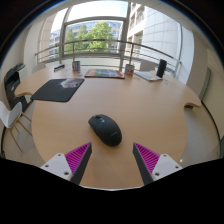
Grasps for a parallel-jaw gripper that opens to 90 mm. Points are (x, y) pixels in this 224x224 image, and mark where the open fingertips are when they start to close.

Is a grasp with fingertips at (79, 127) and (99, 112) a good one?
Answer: No

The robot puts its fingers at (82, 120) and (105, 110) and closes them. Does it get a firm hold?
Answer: No

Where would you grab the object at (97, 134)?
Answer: [[93, 140], [118, 124]]

